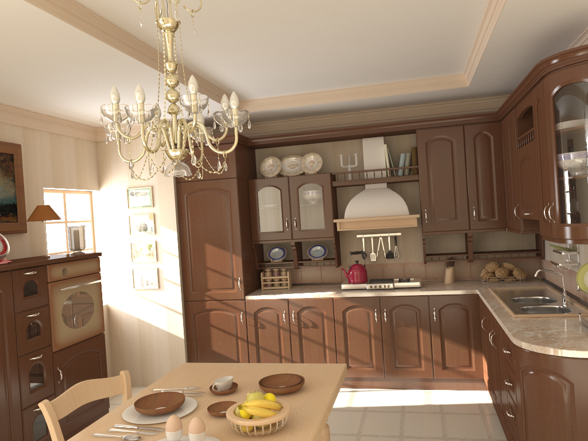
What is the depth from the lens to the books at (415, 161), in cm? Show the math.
Edges: (413, 146), (415, 175)
Actual size parallel to the image plane: about 26.1 cm
Size in the image = sqrt((415 - 413)^2 + (175 - 146)^2) = 29 px
Focal length: about 510 px
Depth = focal length * actual size / size in the image = 510 * 26.1 / 29 = 459.0 cm
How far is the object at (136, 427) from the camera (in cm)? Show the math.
Edges: (114, 425), (164, 429)
Actual size parallel to the image plane: about 19.0 cm
Size in the image = sqrt((164 - 114)^2 + (429 - 425)^2) = 50 px
Depth = focal length * actual size / size in the image = 510 * 19.0 / 50 = 193.8 cm
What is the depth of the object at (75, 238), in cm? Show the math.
Edges: (76, 226), (76, 251)
Actual size parallel to the image plane: about 19.5 cm
Size in the image = 251 - 226 = 25 px
Depth = focal length * actual size / size in the image = 510 * 19.5 / 25 = 397.8 cm
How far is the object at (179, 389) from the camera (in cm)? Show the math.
Edges: (153, 390), (199, 388)
Actual size parallel to the image plane: about 21.3 cm
Size in the image = sqrt((199 - 153)^2 + (390 - 388)^2) = 46 px
Depth = focal length * actual size / size in the image = 510 * 21.3 / 46 = 236.2 cm
